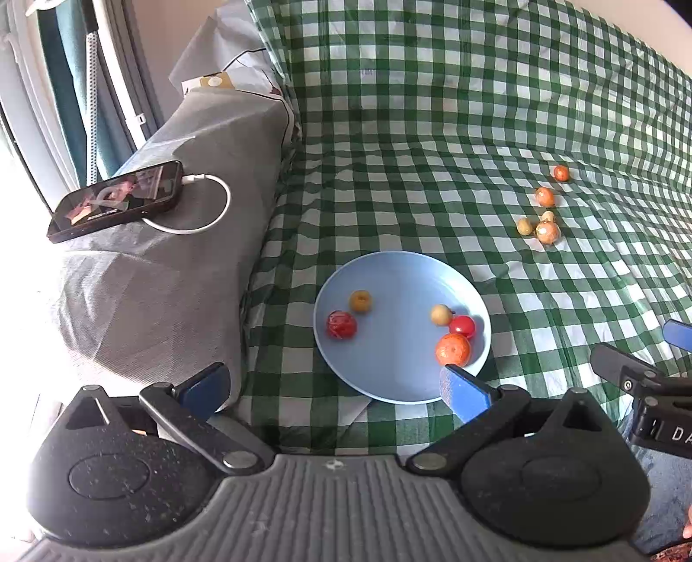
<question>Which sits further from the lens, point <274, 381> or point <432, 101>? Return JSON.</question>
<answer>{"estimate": "point <432, 101>"}</answer>
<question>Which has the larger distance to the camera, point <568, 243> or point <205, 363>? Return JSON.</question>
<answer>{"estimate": "point <568, 243>"}</answer>
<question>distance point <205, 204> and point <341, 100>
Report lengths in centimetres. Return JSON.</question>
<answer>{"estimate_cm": 45.7}</answer>
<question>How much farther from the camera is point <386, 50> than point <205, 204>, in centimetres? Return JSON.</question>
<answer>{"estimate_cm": 23.1}</answer>
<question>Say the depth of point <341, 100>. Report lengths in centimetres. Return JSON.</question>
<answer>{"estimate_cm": 59.2}</answer>
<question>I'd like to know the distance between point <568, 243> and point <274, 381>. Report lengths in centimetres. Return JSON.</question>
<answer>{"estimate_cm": 50.1}</answer>
